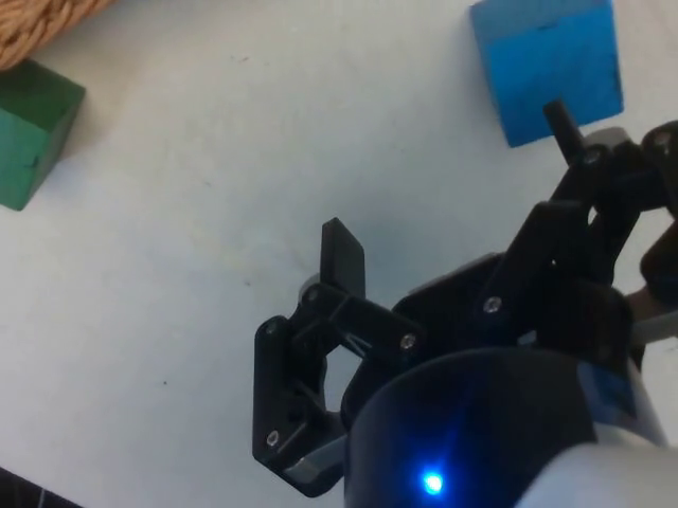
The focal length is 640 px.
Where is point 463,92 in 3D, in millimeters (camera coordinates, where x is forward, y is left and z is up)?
(317, -60, 85)

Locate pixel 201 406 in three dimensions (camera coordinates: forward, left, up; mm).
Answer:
(466, 101, -102)

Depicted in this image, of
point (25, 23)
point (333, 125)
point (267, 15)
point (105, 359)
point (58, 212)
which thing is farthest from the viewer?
point (105, 359)

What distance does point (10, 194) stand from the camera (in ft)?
0.987

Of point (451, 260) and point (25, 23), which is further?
point (451, 260)

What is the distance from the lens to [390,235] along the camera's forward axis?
371mm

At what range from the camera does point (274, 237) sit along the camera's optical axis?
0.373 meters

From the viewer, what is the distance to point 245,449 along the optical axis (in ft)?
1.629

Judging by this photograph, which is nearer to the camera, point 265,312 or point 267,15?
point 267,15

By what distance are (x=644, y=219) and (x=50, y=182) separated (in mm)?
329

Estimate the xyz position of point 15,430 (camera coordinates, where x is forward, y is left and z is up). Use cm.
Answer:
(48.6, 24.4, -12.3)

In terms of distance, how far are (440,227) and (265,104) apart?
0.119 m

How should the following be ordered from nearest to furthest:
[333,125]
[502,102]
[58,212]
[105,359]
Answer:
[502,102], [333,125], [58,212], [105,359]

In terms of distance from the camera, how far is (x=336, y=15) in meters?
0.295

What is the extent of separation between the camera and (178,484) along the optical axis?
1.725 ft

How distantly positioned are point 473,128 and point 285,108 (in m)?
0.096

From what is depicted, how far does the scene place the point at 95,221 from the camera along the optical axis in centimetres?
36.7

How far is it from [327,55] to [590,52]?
118 mm

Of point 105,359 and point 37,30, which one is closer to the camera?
point 37,30

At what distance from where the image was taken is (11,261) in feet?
1.267

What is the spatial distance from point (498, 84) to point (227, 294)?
8.40 inches

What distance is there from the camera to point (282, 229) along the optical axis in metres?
0.369

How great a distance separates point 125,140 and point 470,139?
179mm
